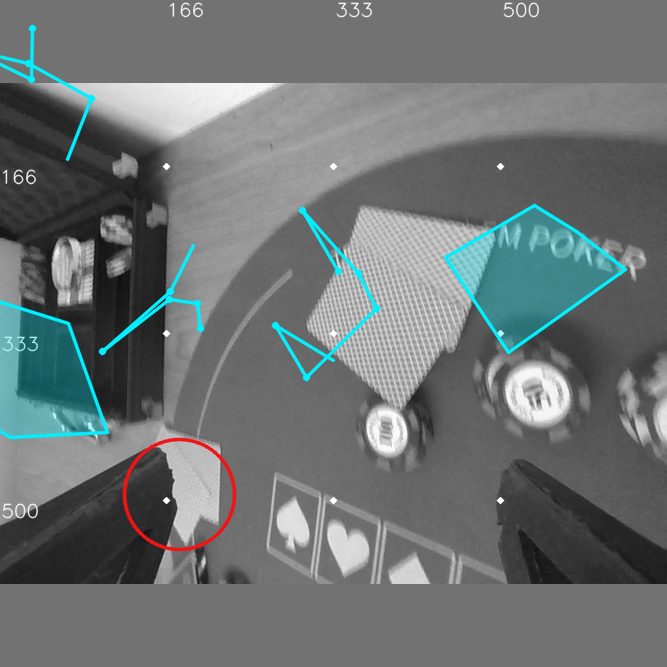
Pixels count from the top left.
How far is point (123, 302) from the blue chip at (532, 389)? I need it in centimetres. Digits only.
36.9
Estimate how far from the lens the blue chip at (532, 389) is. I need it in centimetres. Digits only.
17.7
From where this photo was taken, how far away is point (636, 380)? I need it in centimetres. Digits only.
16.2
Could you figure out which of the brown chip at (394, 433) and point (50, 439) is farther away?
point (50, 439)
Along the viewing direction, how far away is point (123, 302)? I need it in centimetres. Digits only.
39.6
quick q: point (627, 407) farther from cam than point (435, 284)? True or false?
False.
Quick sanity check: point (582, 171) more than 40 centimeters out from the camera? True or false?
False.
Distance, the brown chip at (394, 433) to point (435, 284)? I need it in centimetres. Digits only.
8.3
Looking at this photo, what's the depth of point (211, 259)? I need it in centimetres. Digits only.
34.6
